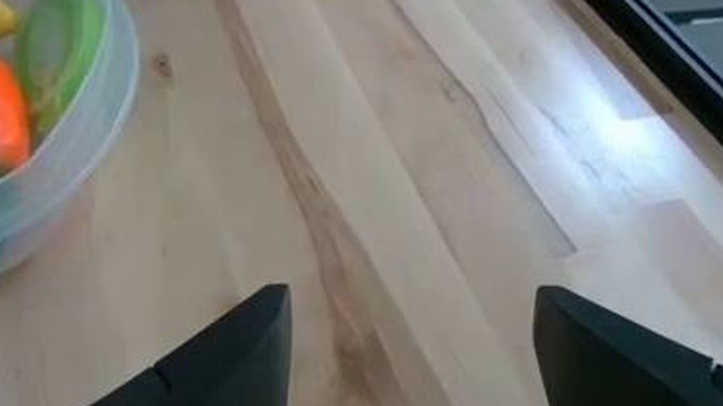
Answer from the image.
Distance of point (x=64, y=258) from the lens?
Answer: 0.236 m
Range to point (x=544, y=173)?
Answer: 0.312 m
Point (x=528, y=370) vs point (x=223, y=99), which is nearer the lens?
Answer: point (x=528, y=370)
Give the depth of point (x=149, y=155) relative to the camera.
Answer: 0.275 m
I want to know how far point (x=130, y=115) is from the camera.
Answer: 0.286 m
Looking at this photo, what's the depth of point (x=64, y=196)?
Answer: 0.203 m
